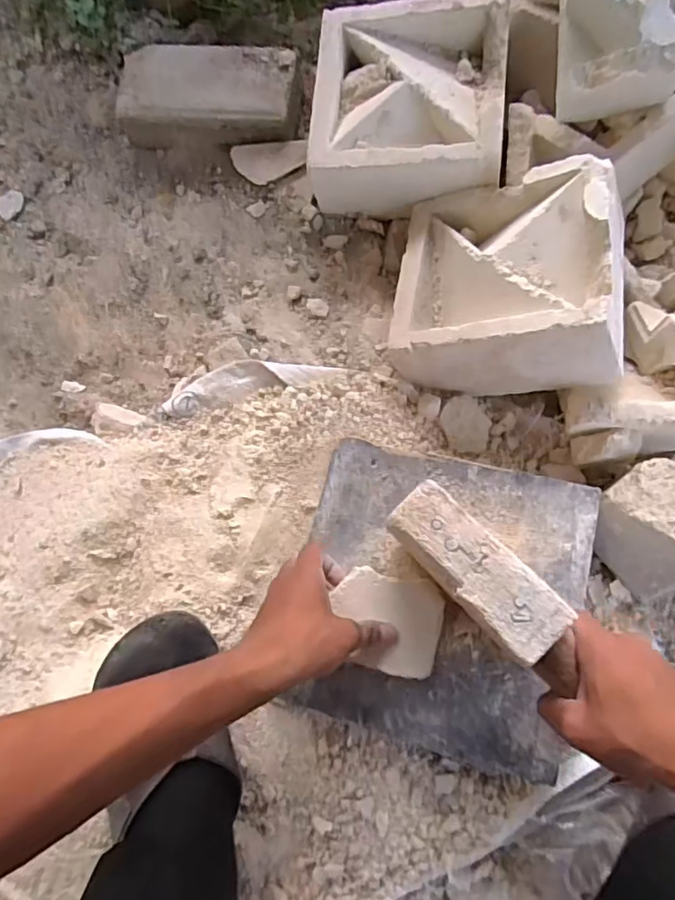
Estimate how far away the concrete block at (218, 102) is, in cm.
72.6
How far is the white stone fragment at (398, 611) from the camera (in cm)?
48.4
